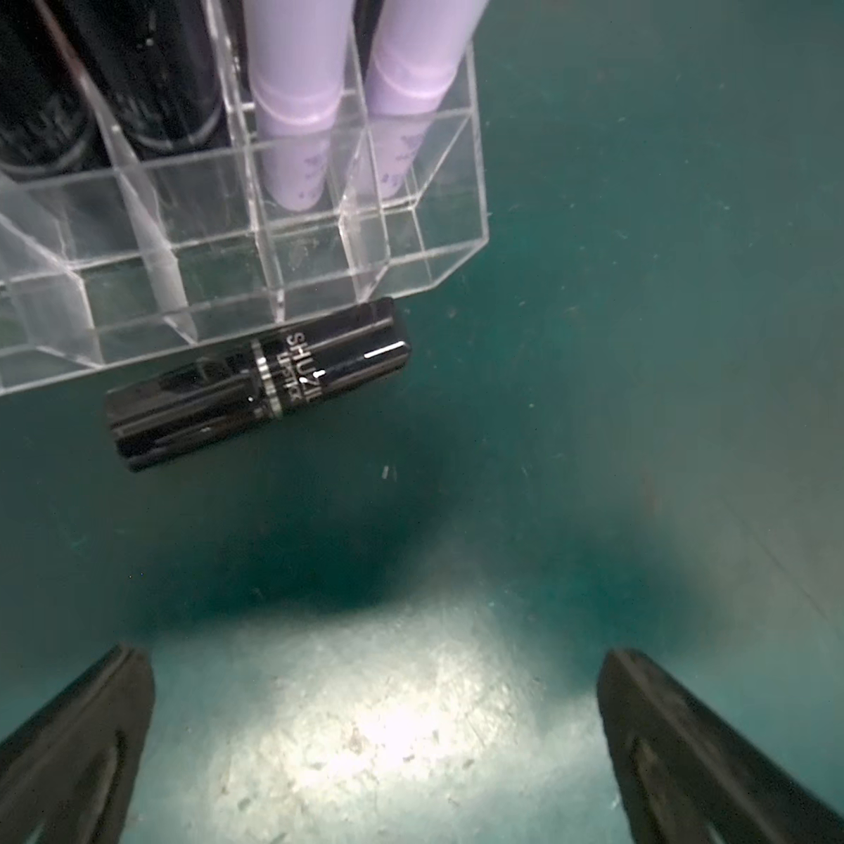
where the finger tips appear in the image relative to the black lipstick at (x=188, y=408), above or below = below
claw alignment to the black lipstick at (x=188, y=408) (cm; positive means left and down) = (+4.6, -3.6)
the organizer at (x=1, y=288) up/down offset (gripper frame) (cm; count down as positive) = -5.9
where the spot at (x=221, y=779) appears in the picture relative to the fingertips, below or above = below
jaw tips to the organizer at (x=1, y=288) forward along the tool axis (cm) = 5.7
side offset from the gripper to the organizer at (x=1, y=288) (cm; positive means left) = +9.5
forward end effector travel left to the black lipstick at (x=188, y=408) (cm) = 4.2
